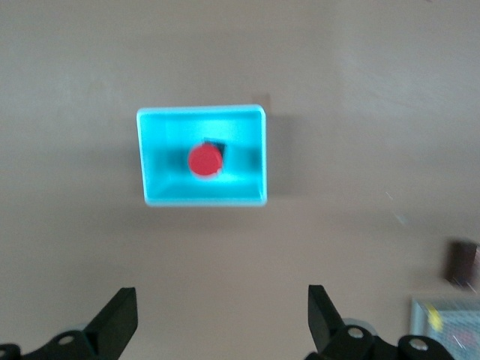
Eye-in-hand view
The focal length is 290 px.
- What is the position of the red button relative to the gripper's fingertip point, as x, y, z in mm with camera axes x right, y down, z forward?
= (-32, -89, 158)
